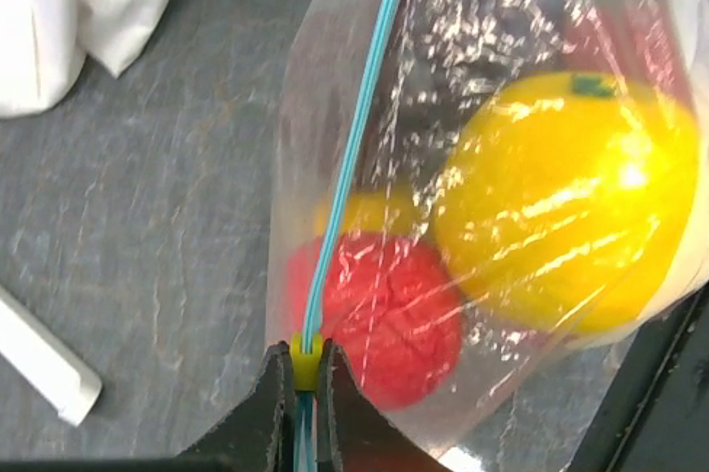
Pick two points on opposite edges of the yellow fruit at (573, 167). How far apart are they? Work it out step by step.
Physical span ≈ 7.3 cm
Endpoints: (525, 326), (602, 75)
Span in pixels = √((602 - 525)² + (326 - 75)²) = 263 px
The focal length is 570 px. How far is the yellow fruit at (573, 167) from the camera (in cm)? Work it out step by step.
Distance from the camera = focal length × physical span / span in pixels = 570 × 7.3 / 263 = 15.8 cm
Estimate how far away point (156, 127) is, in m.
0.42
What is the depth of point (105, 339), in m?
0.41
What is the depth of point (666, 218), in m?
0.14
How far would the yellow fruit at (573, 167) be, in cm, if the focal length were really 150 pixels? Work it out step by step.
Distance from the camera = focal length × physical span / span in pixels = 150 × 7.3 / 263 = 4.2 cm
